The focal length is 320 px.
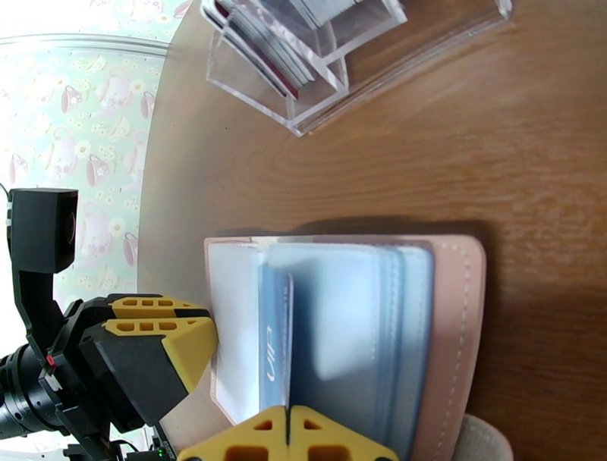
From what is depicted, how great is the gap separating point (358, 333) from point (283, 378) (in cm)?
3.3

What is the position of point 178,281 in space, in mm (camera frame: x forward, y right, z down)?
(274, -107, 27)

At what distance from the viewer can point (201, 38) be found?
0.291m

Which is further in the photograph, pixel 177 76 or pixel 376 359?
pixel 177 76

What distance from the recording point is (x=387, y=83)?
0.283ft

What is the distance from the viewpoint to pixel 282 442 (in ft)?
0.222

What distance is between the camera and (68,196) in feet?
0.427

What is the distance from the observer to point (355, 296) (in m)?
0.084

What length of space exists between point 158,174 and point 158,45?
15.46 inches

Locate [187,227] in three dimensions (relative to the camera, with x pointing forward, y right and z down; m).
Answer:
(0.251, -0.091, -0.019)

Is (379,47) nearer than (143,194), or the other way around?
(379,47)

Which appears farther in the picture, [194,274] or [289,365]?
[194,274]

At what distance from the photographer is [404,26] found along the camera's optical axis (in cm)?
7.8

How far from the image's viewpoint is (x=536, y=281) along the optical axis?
0.172 ft

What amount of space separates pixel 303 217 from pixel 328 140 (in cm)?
3.0

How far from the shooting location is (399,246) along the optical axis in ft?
0.247

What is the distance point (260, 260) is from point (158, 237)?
0.276 meters

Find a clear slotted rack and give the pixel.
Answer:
(303, 61)
